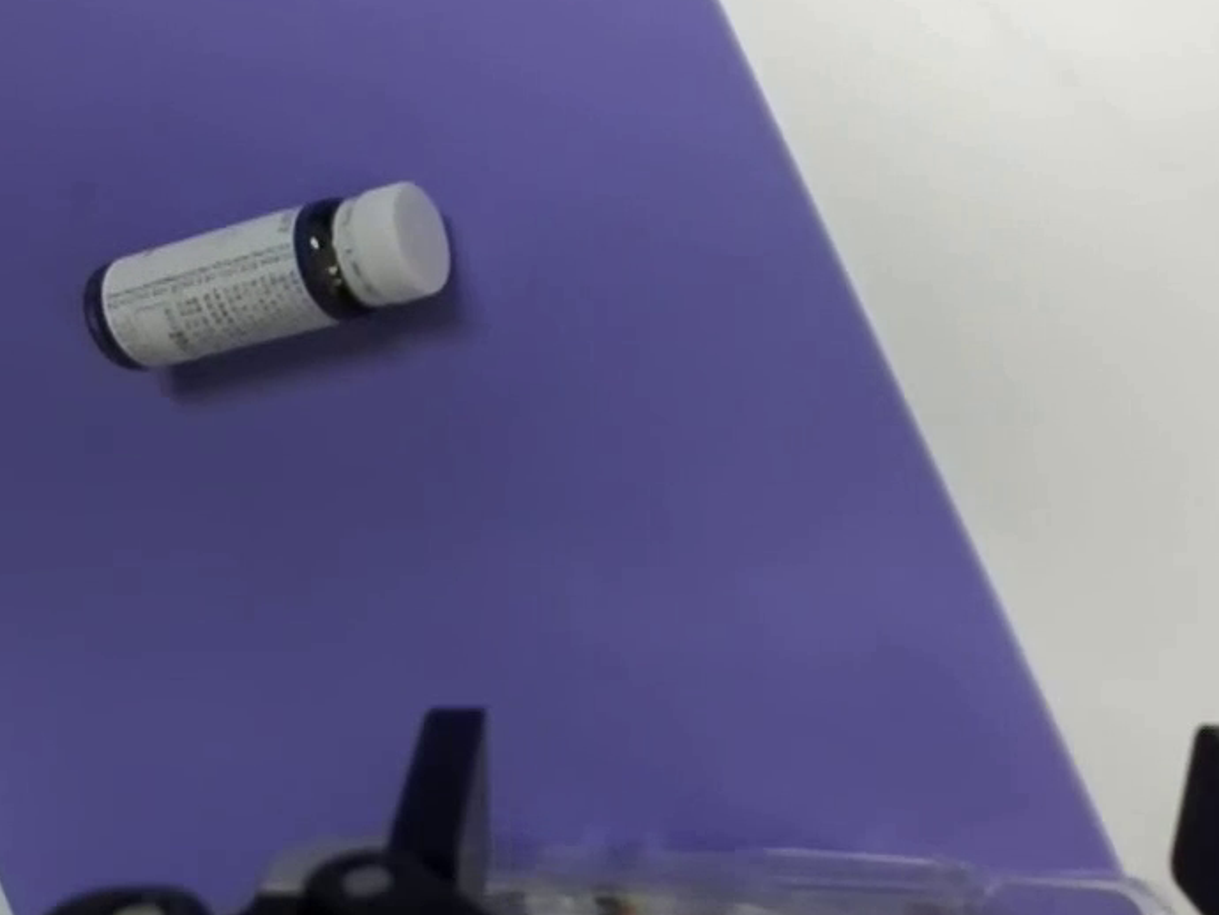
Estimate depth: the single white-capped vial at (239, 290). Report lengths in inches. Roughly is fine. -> 10
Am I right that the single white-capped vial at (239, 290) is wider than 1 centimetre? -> yep
